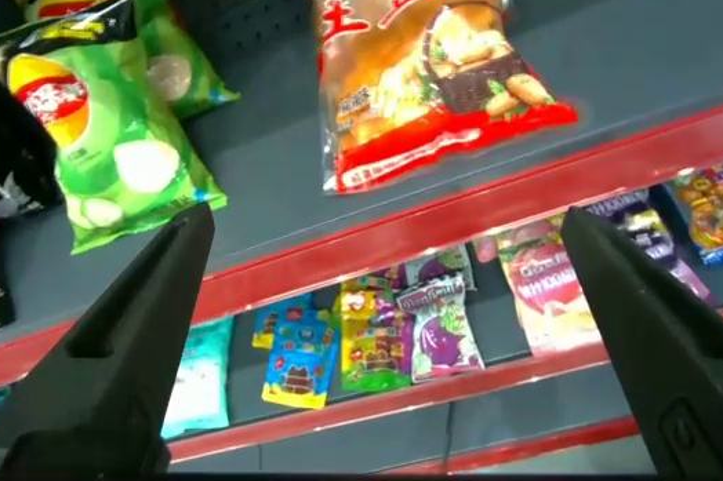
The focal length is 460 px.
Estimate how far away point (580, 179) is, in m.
0.311
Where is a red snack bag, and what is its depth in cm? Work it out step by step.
Position in the image: (432, 88)
Edge pixels: (322, 90), (536, 76)
Span in pixels = sqrt((536 - 322)^2 + (90 - 76)^2) = 214 px
True span ≈ 15.4 cm
Distance from the camera = focal length * true span / span in pixels = 460 * 15.4 / 214 = 33.1 cm
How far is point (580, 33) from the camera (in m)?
0.361
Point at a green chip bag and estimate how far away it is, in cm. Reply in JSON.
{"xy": [68, 61], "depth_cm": 36.0}
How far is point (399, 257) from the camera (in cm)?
34.4
